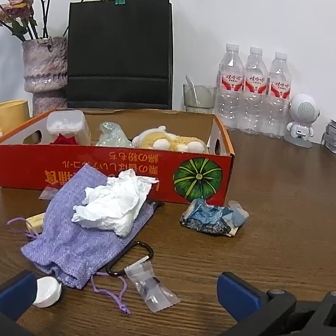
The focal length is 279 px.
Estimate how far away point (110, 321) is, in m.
0.20
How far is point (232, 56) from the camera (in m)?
0.58
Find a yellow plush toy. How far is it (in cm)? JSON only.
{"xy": [168, 140], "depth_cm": 40.2}
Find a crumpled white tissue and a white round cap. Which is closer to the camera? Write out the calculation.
Crumpled white tissue: pixel (116, 204), depth ≈ 27.1 cm
White round cap: pixel (48, 292), depth ≈ 21.2 cm
Comparison: 21.2 < 27.1
Closer to the camera: white round cap
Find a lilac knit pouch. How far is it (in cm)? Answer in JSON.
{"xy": [71, 238], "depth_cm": 25.8}
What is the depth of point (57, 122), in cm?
44.2
